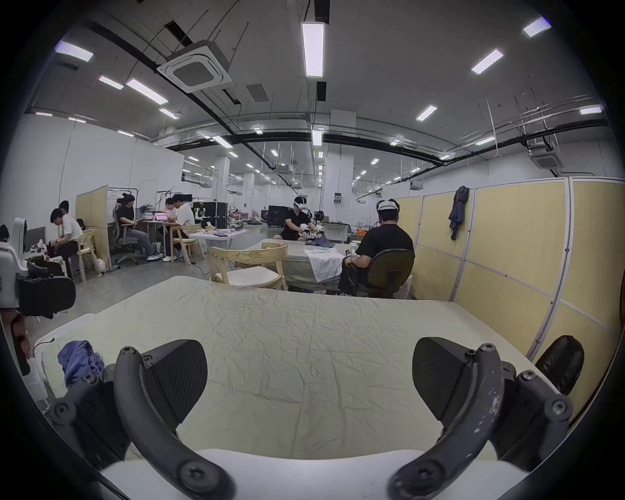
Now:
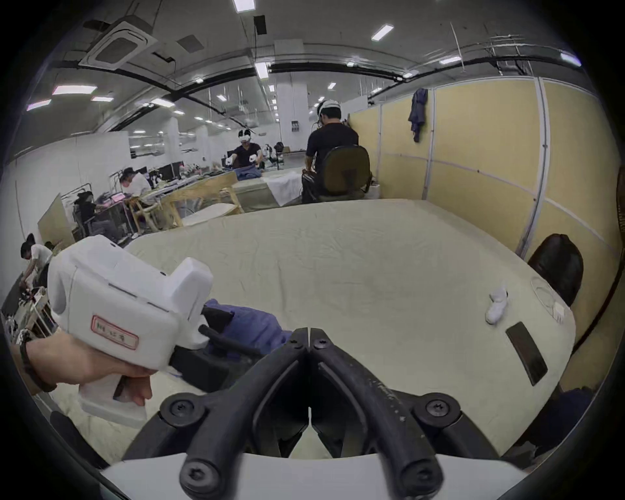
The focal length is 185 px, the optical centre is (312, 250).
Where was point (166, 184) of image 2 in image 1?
[216, 232]
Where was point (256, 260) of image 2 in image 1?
[311, 352]
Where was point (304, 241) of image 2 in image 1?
[353, 341]
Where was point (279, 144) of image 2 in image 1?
[321, 213]
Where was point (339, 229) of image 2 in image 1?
[382, 332]
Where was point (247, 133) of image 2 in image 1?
[300, 201]
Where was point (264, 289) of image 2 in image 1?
[321, 384]
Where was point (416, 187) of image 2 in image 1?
[446, 283]
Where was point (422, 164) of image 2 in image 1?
[455, 262]
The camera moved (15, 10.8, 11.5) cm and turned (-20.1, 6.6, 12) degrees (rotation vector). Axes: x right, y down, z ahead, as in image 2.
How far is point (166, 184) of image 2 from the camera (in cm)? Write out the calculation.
Same point in image 1: (216, 232)
Lens distortion: too large to triangulate
Depth by eye ≈ 130.4 cm
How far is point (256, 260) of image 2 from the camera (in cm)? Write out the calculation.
Same point in image 1: (311, 352)
Lens distortion: too large to triangulate
Depth by eye ≈ 55.8 cm
